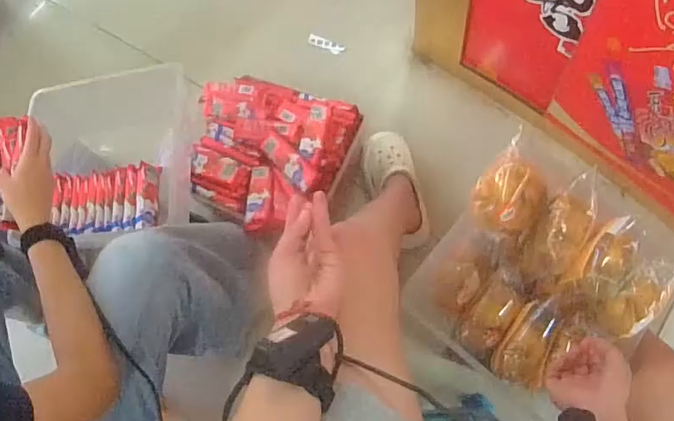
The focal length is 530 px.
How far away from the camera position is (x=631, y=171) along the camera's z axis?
1.008 meters

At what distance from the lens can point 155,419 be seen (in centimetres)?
59.9

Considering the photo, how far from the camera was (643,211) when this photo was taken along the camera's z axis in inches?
41.87

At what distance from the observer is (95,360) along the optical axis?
527 mm

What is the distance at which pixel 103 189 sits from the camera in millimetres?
850

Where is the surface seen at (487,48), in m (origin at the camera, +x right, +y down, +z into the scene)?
(0.327, -0.347, 1.057)

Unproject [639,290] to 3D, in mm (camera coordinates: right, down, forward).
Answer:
(381, 93, 573)

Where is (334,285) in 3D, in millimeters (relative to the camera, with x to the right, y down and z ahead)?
(-2, 73, 513)

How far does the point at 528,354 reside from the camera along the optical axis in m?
0.650

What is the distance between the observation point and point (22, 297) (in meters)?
0.793

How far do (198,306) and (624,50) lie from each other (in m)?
0.783

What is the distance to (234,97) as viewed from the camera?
1.026 metres

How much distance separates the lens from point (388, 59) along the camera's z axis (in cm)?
124.3
